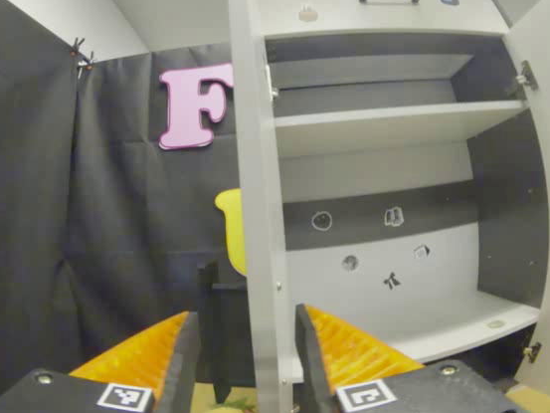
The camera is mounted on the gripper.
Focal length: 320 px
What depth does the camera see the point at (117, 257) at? The camera is 64.3 cm from the point at (117, 257).
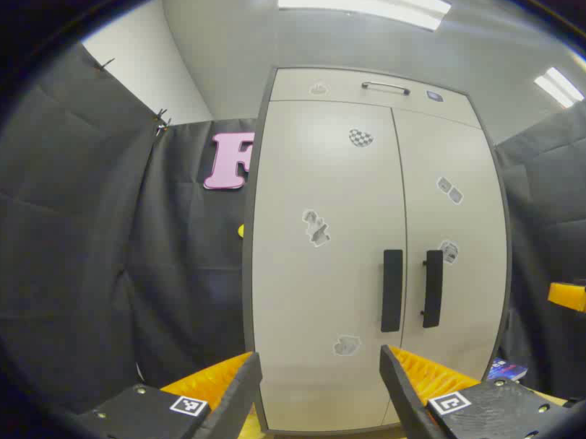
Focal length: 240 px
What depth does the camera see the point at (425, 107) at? The camera is 41.8 cm from the point at (425, 107).
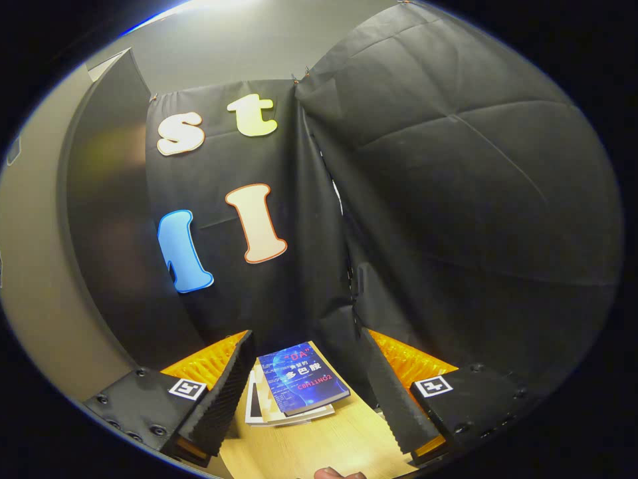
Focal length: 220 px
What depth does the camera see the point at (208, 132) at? The camera is 67.0 cm from the point at (208, 132).
